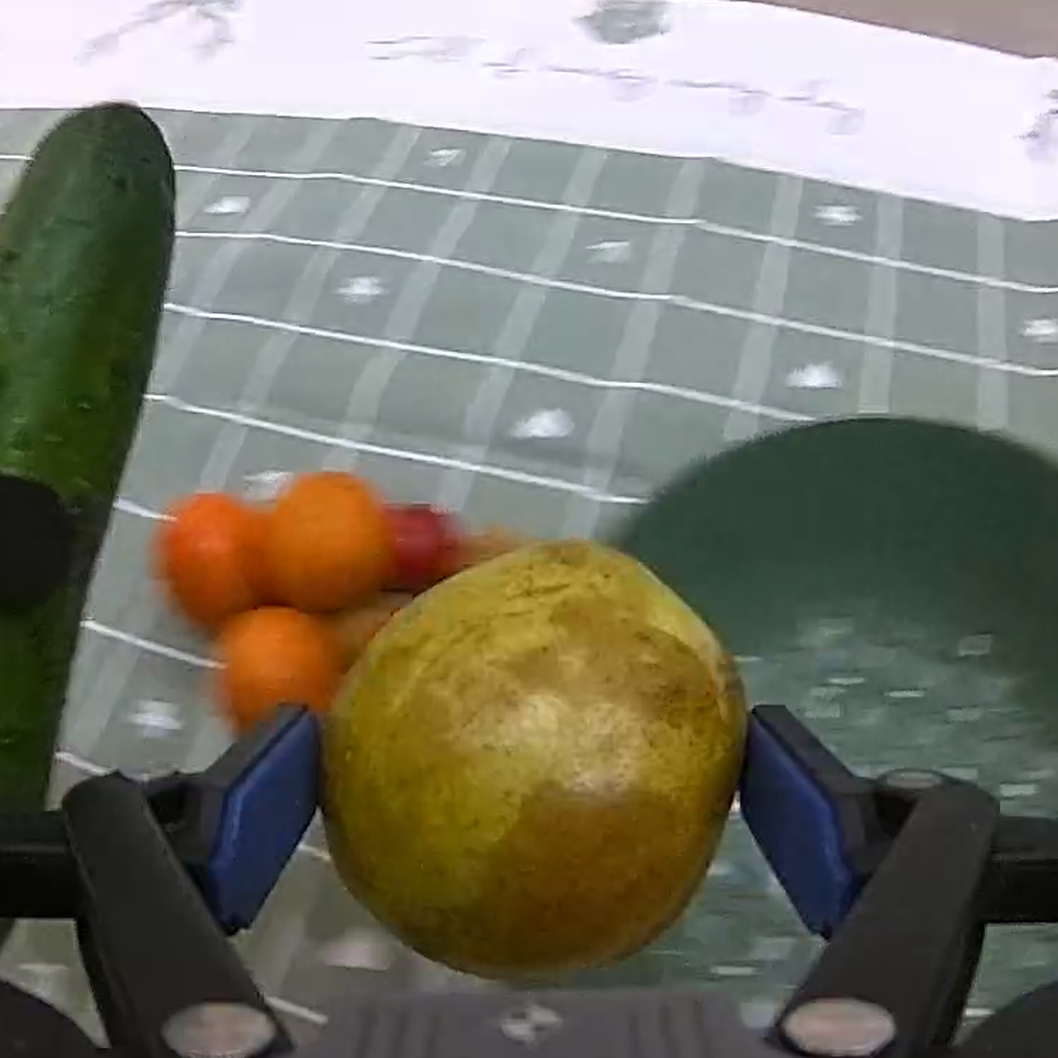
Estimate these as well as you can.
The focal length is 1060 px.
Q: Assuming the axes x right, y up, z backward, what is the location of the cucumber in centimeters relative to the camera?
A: [-7.5, 1.7, -14.9]
